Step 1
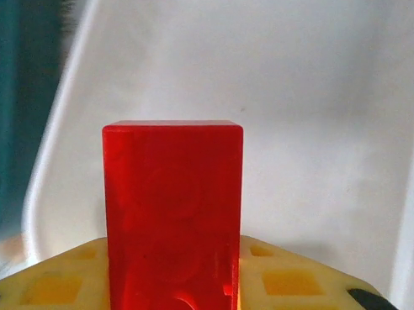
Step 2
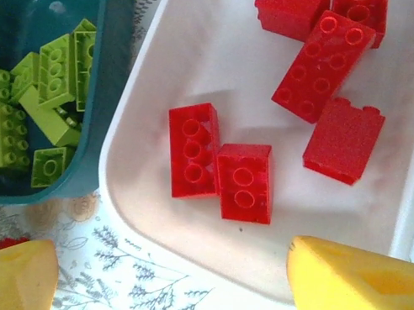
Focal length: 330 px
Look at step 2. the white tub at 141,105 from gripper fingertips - 138 millimetres
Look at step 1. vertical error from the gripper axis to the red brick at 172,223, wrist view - 22 millimetres up
